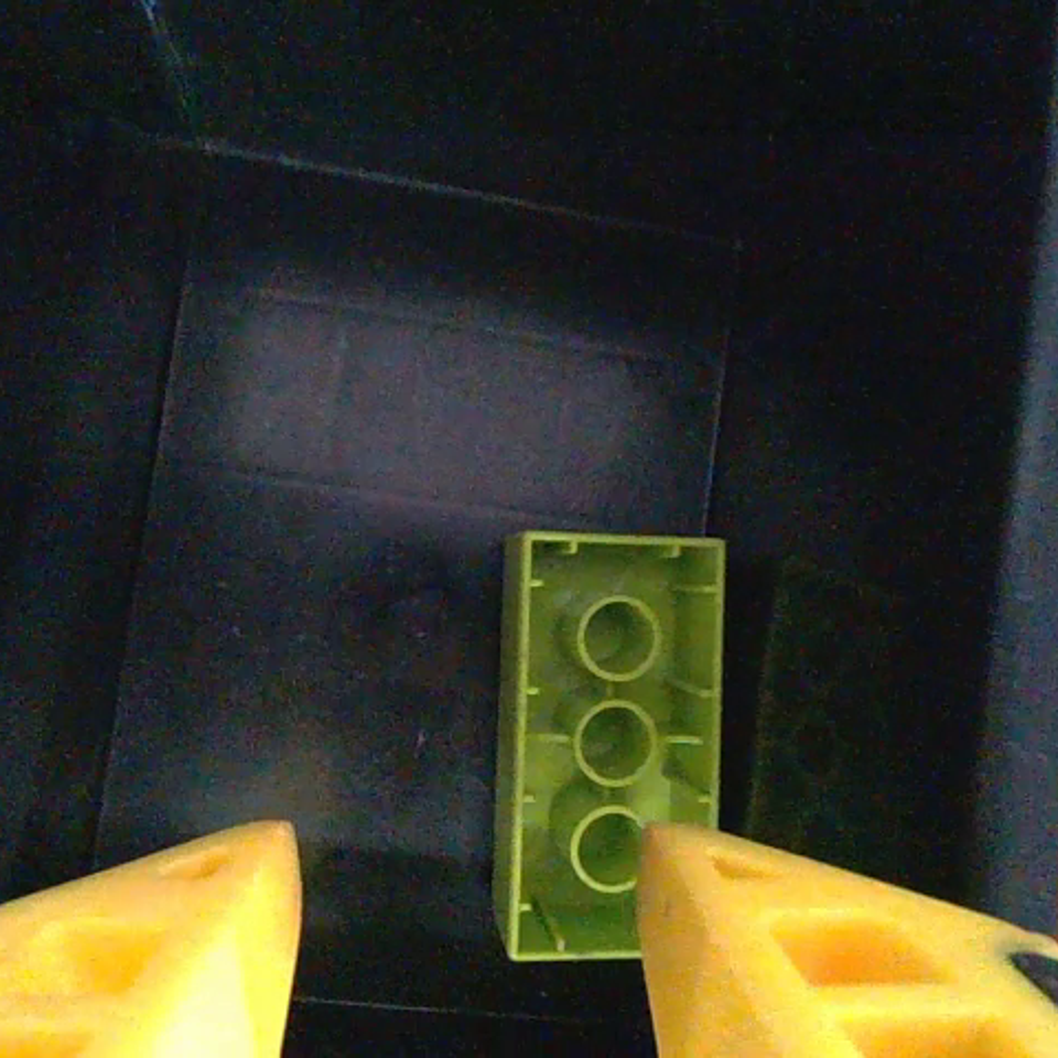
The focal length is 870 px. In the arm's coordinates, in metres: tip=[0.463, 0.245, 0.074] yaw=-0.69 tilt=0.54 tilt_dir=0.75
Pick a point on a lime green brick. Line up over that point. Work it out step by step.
Lime green brick: at (611, 739)
Where the gripper would land: (442, 769)
Error right in the picture ≈ 0.026 m
Error up in the picture ≈ 0.008 m
Picture right, in the arm's axes = (cos(yaw), sin(yaw)) = (cos(-0.69), sin(-0.69)) = (0.771, -0.637)
Picture up, in the arm's axes = (-sin(yaw), cos(yaw)) = (0.637, 0.771)
Move = error right × picture right + error up × picture up = 0.026 × (0.771, -0.637) + 0.008 × (0.637, 0.771) = (0.025, -0.010) m
Goal = tip + move = (0.463, 0.245) + (0.025, -0.010) = (0.488, 0.235) m
Length of the move = √(0.025² + (-0.010)²) = 0.027 m
Lined up before the move (within 0.02 m)? 0.027 ≥ 0.02, so no
